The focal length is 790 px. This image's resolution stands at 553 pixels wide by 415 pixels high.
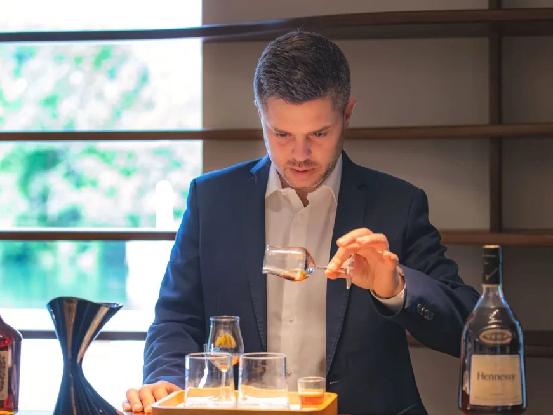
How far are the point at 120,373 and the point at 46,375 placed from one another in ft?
1.08

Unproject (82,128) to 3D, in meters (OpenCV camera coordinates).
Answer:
(-0.85, -0.34, 3.45)

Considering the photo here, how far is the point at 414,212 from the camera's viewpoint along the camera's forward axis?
204 centimetres

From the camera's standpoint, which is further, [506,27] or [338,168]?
[506,27]

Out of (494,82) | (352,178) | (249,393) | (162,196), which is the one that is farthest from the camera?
(162,196)

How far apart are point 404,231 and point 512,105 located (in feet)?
4.33

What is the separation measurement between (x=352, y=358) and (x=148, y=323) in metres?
1.53

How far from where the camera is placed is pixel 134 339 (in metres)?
3.17

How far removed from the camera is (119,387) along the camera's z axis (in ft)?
11.5

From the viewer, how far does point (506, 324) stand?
130cm

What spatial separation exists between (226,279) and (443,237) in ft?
3.64

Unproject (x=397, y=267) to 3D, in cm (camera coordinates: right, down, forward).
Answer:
(25, 12, 160)

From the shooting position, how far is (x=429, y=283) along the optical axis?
1.69m

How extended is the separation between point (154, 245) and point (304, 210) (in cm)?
147

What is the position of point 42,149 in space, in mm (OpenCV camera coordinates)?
(-1019, -255, 3464)

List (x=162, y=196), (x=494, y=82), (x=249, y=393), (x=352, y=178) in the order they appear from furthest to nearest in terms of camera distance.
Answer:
(x=162, y=196) → (x=494, y=82) → (x=352, y=178) → (x=249, y=393)

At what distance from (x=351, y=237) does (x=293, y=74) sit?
55 centimetres

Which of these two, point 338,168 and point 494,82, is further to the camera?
point 494,82

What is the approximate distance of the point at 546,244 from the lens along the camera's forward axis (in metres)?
2.75

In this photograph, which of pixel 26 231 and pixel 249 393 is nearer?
pixel 249 393

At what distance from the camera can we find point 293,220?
208cm

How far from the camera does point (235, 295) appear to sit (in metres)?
2.04

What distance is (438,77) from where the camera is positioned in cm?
316
